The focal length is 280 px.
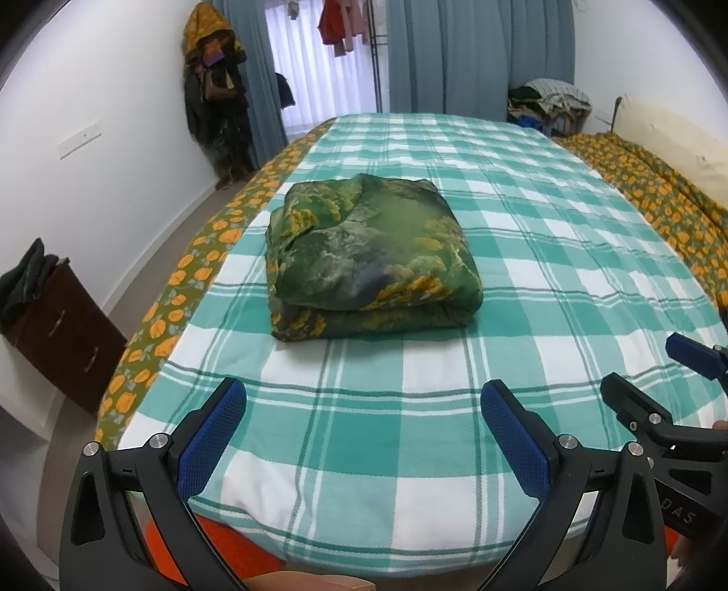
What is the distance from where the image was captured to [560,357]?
314mm

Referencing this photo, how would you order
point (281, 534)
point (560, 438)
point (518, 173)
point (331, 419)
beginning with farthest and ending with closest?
point (518, 173) > point (331, 419) > point (281, 534) > point (560, 438)

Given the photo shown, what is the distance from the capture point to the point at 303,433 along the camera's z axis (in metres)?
0.282

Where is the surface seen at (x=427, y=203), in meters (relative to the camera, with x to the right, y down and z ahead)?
(0.109, -0.164, 0.429)

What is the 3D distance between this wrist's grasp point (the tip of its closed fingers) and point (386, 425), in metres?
0.185

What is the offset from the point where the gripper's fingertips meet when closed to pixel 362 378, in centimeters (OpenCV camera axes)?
(0.2, 5.3, 19.5)

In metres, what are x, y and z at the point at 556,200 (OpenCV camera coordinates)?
(0.557, -0.296, 0.619)

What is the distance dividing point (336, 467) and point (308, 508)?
2.17 inches

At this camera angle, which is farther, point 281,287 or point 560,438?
point 281,287

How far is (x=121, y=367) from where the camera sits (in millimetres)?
314

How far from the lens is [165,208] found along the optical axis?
59.41 inches

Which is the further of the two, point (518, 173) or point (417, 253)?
point (518, 173)

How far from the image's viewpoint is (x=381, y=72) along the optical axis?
1.719 meters

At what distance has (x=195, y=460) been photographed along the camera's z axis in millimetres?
63

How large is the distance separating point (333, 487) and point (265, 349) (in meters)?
0.194

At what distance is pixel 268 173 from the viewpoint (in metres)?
0.771

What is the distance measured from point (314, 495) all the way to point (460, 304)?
11.09 inches

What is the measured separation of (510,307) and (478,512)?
288mm

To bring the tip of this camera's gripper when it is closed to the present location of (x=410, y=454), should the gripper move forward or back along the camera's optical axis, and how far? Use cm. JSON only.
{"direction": "forward", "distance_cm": 13.1}

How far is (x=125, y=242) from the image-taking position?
1222 mm

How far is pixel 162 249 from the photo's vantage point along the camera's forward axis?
152.1 centimetres

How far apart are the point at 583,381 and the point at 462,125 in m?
1.369

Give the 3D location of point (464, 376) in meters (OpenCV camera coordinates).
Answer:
(0.125, 0.087, 0.316)

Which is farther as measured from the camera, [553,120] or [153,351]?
[553,120]

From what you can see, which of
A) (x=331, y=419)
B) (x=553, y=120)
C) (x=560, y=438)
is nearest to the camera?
(x=560, y=438)

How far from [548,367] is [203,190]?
7.786 ft

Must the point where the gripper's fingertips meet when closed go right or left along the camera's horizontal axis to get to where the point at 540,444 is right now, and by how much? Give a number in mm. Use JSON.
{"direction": "right", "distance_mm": 54}
